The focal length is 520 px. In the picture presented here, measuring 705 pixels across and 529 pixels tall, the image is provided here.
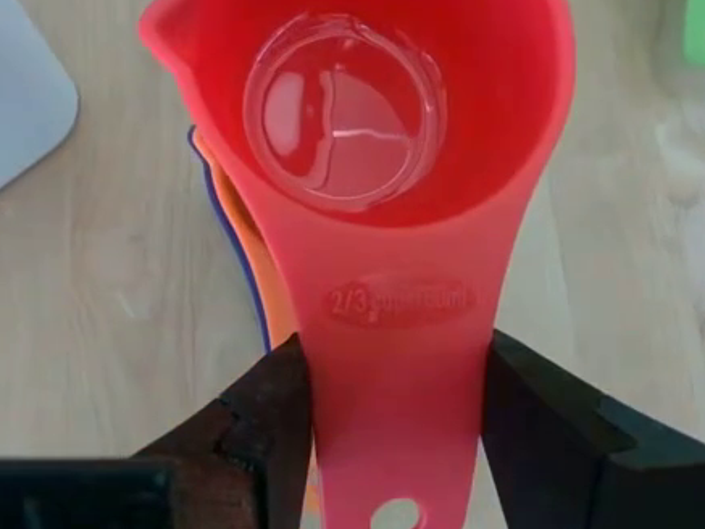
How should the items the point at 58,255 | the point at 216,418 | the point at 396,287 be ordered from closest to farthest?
the point at 216,418 < the point at 396,287 < the point at 58,255

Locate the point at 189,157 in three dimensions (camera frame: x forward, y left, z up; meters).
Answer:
(0.207, 0.066, 0.043)

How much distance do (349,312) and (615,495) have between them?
0.172ft

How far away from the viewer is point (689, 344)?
19.8 cm

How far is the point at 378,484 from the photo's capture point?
10.8cm

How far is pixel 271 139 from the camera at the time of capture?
0.120 m

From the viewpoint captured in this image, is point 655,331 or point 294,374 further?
point 655,331

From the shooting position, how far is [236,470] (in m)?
0.054

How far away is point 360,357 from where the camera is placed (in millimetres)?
99

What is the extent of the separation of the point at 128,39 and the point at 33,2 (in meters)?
0.047

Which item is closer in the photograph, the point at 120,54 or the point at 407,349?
the point at 407,349

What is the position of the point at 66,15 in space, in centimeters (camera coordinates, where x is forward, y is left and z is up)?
(21.8, 12.3, 10.7)

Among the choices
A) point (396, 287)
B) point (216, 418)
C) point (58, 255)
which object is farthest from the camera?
point (58, 255)

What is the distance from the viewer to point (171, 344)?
191mm

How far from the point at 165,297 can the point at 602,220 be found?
172 millimetres

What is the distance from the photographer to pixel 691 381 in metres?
0.195

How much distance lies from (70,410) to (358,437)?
0.438 ft

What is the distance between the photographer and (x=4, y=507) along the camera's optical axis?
3.4 centimetres

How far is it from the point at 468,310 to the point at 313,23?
7.4cm

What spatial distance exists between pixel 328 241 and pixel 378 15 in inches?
2.29

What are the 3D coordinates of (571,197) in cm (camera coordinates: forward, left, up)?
(20.9, -8.6, 2.6)

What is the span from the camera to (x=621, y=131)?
0.707 ft

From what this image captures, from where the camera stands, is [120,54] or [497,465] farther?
[120,54]
